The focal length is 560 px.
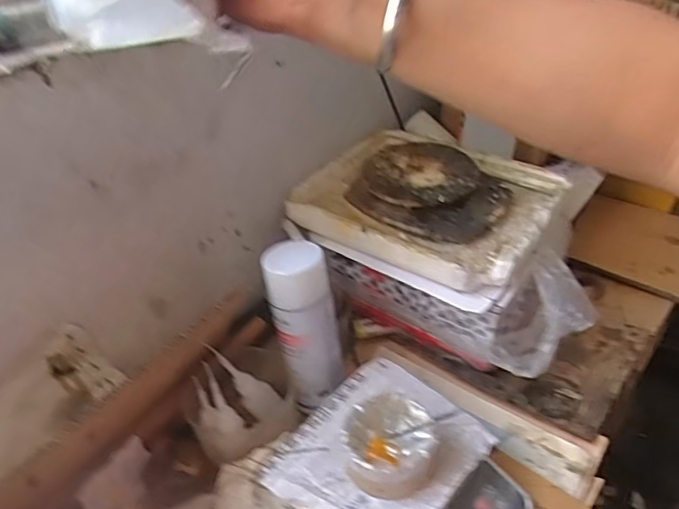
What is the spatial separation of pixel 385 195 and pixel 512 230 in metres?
0.150

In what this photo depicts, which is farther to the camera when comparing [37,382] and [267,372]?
[267,372]

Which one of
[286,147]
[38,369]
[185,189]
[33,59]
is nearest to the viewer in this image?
[33,59]

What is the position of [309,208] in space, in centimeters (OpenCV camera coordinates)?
(-3.5, -5.4, 66.6)

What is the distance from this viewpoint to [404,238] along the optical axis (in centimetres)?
62.3

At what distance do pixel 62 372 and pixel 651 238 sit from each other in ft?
2.542

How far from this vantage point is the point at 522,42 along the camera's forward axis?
300mm

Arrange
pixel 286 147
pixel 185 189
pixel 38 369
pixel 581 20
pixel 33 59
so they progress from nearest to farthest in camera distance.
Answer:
1. pixel 581 20
2. pixel 33 59
3. pixel 38 369
4. pixel 185 189
5. pixel 286 147

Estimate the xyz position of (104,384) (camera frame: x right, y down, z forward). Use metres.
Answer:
(-0.240, 0.133, 0.565)

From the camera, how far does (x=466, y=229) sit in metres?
0.626

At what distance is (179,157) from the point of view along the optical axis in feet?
1.867

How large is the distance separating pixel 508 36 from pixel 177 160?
37.1 cm

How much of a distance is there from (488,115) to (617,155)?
77 mm

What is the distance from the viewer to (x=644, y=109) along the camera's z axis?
30.0 cm

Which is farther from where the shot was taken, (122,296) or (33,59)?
(122,296)

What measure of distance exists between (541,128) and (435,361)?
0.407 meters

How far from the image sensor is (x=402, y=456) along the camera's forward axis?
490mm

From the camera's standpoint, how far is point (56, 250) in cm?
48.2

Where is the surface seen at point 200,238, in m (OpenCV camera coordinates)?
(-0.154, -0.017, 0.621)

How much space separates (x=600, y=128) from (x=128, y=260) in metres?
0.434

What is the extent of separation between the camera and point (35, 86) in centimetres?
43.4

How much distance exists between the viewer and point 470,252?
1.994 feet

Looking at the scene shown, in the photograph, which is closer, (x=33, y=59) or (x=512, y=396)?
(x=33, y=59)
